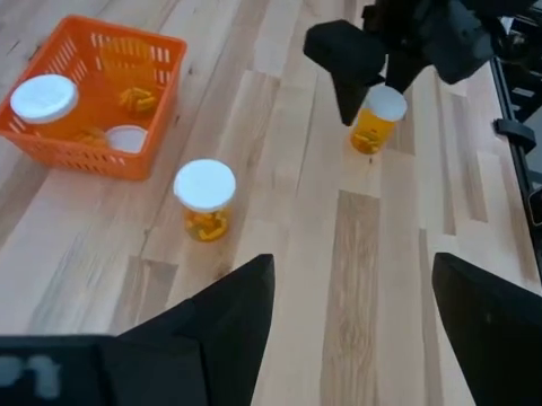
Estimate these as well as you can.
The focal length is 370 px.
> Is the pill bottle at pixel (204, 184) to the left or right of the basket at pixel (69, 54) in the image?
A) left B) right
B
> For moving the pill bottle to the basket at pixel (69, 54), state the direction in the image: up or down.
A) down B) up
B
> In the robot's view, is the pill bottle narrower than 2.6 centimetres?
A) No B) Yes
A
> The basket at pixel (69, 54) is fixed in place; which horizontal direction should the round white cap at pixel (385, 100) be shifted to reach it?
A) left B) right
A
